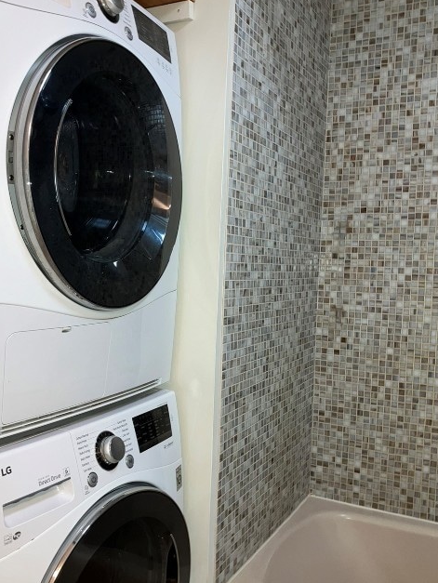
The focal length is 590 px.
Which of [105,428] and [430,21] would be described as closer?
[105,428]

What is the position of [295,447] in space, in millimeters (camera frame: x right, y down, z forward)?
(263, 540, 2052)

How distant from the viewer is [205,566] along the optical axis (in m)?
1.52

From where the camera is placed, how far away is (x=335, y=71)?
2.15 m

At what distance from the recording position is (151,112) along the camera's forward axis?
1.35 metres

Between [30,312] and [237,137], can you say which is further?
[237,137]

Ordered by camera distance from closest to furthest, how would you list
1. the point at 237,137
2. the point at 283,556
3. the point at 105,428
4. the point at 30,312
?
1. the point at 30,312
2. the point at 105,428
3. the point at 237,137
4. the point at 283,556

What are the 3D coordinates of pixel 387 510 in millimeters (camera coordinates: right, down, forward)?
(595, 775, 2106)

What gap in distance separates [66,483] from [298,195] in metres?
1.21

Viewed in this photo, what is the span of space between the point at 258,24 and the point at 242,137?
0.34 metres

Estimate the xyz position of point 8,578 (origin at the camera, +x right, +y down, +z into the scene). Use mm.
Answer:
(-358, 489, 1001)

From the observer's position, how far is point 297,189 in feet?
6.37

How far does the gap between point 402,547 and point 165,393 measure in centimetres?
108

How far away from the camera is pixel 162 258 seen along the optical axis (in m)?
1.40

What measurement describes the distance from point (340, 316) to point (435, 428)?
1.62ft

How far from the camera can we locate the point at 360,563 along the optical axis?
202 cm

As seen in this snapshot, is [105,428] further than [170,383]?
No

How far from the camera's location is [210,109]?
150 centimetres

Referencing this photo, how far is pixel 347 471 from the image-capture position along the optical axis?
2165 mm

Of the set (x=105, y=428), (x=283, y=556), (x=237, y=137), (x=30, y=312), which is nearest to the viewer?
(x=30, y=312)

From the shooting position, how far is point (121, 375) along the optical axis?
1.34 meters

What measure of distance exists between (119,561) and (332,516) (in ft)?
3.36

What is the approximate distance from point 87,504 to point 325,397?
121 cm
